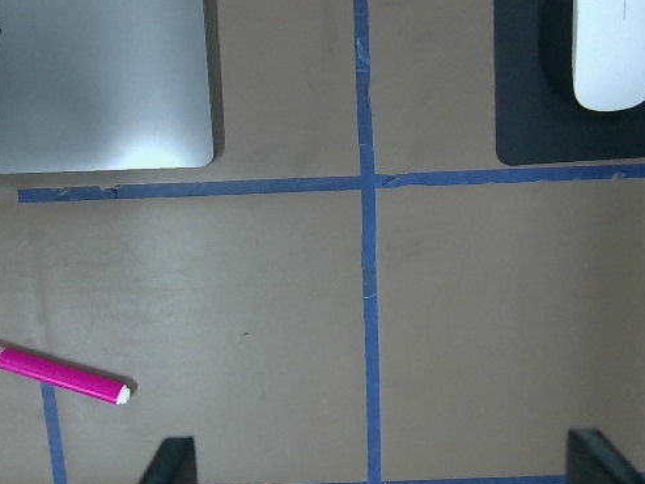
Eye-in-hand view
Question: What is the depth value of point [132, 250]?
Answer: 44.3 cm

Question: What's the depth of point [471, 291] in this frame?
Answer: 44.4 cm

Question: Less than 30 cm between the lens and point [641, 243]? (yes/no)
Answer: No

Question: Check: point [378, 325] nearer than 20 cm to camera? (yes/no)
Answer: No

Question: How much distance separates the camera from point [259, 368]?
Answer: 46.0 cm

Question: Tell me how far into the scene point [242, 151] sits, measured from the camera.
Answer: 42.6 cm

